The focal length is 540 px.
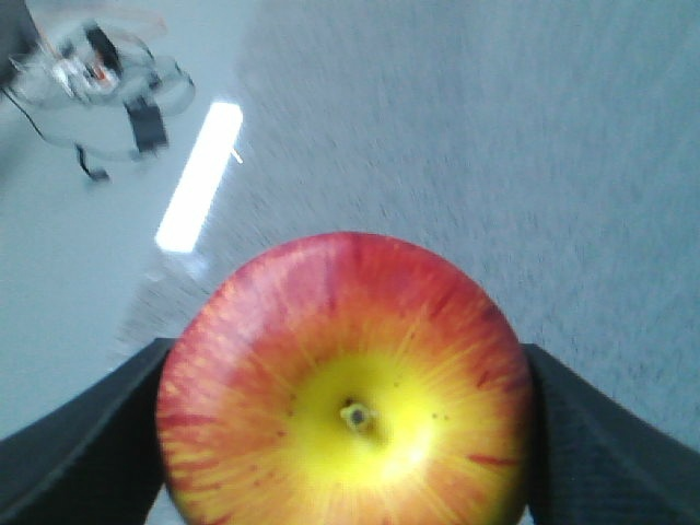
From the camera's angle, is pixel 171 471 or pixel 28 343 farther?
pixel 28 343

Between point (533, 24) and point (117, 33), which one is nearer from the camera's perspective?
point (533, 24)

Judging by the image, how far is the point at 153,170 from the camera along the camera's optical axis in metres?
1.787

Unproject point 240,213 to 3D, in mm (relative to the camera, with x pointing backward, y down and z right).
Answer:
(-528, -31, -105)

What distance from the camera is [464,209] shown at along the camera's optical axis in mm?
543

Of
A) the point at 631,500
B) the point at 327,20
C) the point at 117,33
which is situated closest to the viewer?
the point at 631,500

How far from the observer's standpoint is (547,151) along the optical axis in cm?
60.3

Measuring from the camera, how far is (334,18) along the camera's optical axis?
766 mm

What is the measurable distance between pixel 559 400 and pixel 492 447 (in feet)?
0.045

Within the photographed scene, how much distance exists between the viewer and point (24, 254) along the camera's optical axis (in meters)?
1.557

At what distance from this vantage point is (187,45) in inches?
88.24

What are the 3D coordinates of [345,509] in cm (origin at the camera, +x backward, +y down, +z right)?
(-8.6, 4.2, 0.0)

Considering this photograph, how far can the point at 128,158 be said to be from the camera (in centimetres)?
181.9

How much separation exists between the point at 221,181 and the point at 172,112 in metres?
1.565

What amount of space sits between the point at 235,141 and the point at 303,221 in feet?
0.461

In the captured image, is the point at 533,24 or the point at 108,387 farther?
the point at 533,24

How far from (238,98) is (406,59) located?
0.228 m

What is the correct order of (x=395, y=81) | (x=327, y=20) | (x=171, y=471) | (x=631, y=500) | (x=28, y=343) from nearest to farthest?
(x=631, y=500) < (x=171, y=471) < (x=395, y=81) < (x=327, y=20) < (x=28, y=343)

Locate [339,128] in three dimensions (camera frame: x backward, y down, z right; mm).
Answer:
(-616, -134, -10)

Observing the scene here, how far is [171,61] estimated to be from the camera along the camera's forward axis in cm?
216.1

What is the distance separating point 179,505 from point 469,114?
24.05 inches

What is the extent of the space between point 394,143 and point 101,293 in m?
1.167

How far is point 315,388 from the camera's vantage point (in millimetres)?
93
